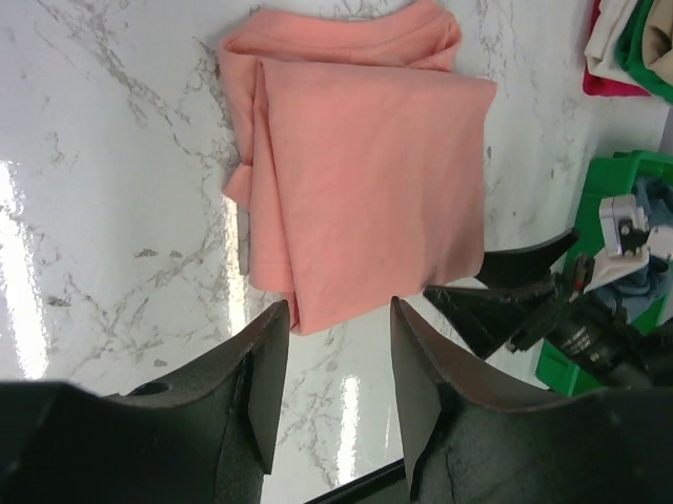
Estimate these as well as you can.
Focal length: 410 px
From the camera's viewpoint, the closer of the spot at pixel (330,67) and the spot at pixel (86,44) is the spot at pixel (86,44).
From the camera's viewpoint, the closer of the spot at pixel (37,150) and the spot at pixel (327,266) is the spot at pixel (37,150).
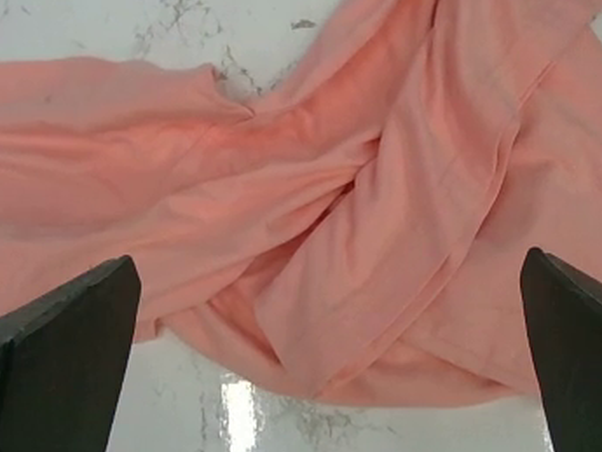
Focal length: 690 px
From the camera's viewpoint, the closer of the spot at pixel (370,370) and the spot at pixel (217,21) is the spot at pixel (370,370).
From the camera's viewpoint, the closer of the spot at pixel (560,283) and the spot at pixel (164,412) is the spot at pixel (560,283).
